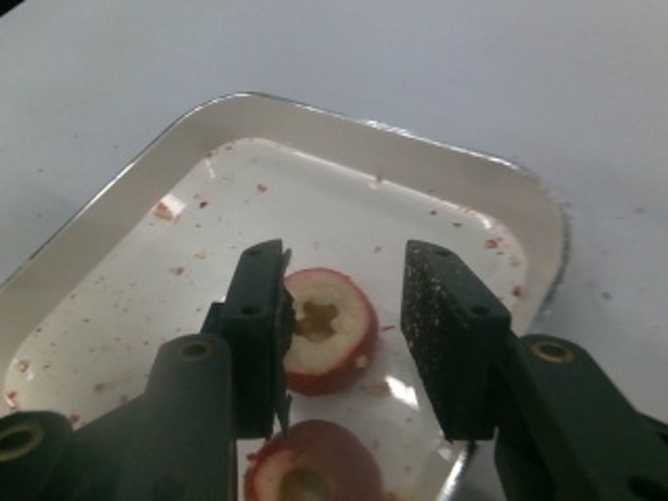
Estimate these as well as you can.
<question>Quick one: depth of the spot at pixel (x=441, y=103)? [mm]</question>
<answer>177 mm.</answer>
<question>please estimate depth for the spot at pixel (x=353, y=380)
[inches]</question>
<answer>4.2 in.</answer>
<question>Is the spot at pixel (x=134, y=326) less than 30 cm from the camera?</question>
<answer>Yes.</answer>
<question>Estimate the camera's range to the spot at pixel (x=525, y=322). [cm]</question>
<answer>10.8 cm.</answer>
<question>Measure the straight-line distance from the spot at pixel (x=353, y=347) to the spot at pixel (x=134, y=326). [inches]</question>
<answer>3.2 in.</answer>
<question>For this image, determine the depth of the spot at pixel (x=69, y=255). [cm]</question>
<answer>16.0 cm.</answer>
